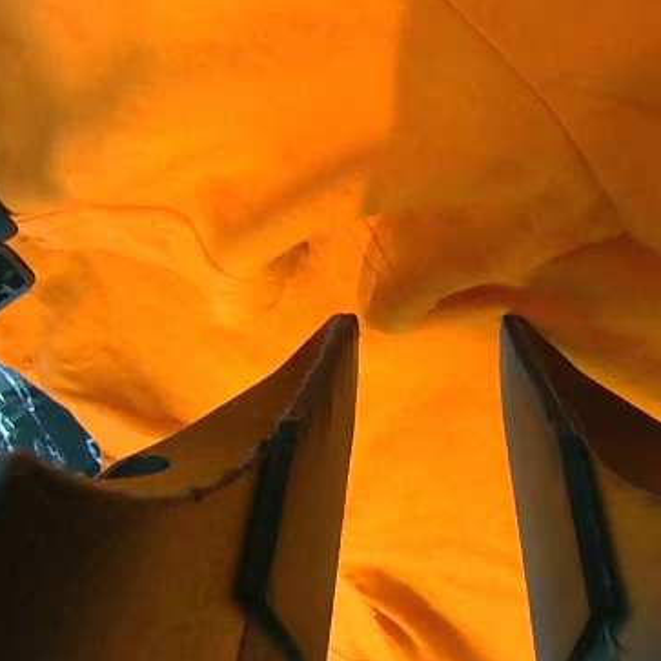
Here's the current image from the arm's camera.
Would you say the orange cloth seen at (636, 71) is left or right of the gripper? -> Right
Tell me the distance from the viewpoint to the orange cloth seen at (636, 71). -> 4.1in
